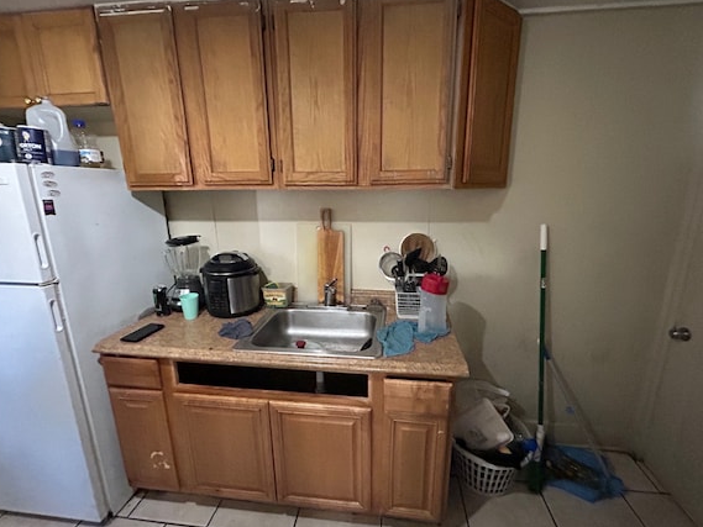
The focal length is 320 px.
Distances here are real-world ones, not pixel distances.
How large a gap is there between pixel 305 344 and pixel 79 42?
166 cm

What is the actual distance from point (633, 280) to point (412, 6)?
65.1 inches

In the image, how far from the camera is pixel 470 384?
1.76m

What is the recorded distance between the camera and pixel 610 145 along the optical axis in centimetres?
149

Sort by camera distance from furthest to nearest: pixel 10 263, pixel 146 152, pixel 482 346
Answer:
pixel 482 346 > pixel 146 152 > pixel 10 263

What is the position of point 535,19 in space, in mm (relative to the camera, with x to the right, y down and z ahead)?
(817, -1084, 1413)

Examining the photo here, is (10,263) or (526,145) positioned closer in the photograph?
(10,263)

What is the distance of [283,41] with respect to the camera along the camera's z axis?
1.31 m

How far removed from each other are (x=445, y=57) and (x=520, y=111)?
52 cm

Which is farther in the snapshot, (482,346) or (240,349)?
(482,346)

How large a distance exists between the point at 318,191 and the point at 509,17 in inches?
44.5

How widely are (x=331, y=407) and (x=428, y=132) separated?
1178 mm

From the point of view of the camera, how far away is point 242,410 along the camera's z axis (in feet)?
4.42

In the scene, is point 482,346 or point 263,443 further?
point 482,346

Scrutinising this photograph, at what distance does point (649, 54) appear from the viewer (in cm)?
139

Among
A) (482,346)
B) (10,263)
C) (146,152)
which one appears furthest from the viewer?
(482,346)

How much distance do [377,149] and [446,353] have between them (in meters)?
0.88

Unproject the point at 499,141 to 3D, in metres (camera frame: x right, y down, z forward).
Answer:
(0.68, -0.56, 1.46)

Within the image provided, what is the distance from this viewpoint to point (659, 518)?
4.75 ft

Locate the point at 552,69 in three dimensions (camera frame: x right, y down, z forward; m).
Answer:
(0.92, -0.88, 1.45)

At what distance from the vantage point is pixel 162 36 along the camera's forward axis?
136 centimetres

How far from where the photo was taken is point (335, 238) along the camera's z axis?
68.9 inches

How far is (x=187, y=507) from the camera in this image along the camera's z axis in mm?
1551
